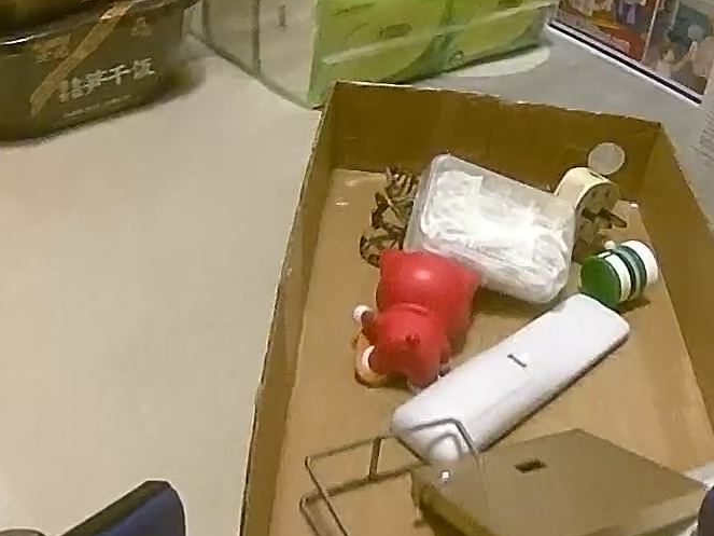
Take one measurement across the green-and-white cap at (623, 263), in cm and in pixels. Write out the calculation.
Physical size ≈ 4.0 cm
Endpoints: (598, 301), (639, 242)
Size in pixels = √((639 − 598)² + (301 − 242)²) = 72 px
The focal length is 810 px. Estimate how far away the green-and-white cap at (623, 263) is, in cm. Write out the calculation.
Distance = focal length × physical size / size in pixels = 810 × 4.0 / 72 = 45.0 cm
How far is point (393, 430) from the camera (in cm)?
35.1
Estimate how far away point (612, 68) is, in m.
0.708
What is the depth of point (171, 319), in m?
0.396
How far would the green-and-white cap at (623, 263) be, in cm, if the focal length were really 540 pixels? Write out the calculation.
Distance = focal length × physical size / size in pixels = 540 × 4.0 / 72 = 30.0 cm
